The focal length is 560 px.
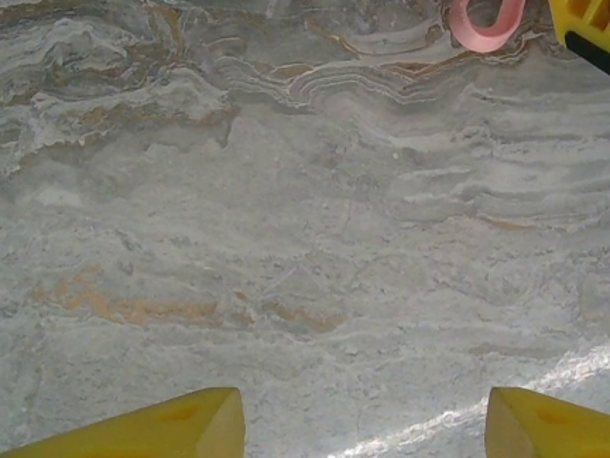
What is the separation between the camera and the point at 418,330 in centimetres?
24.1

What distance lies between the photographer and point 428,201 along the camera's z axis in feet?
0.79

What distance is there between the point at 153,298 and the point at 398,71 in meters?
0.14

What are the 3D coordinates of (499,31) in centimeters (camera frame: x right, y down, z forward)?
(7.6, -7.8, 20.9)

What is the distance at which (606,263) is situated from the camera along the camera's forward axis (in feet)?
0.81

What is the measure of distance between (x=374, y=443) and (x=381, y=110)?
0.472ft

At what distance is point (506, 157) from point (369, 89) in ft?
0.23

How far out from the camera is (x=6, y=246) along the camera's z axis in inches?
9.04

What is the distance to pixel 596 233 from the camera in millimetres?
245

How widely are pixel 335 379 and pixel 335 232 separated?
0.06 metres

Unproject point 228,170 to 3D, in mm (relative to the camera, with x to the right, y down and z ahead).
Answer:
(-32, -25, 234)

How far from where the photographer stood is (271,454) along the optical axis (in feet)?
0.78

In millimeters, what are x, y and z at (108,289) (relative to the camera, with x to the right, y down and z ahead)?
(-79, 24, 232)

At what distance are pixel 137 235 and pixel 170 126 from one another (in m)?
0.05

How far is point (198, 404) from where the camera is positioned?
8.5 centimetres

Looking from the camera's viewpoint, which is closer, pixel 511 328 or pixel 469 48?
pixel 469 48

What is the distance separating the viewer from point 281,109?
23.5 centimetres

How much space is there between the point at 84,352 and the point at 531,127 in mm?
214

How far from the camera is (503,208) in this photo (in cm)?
24.2
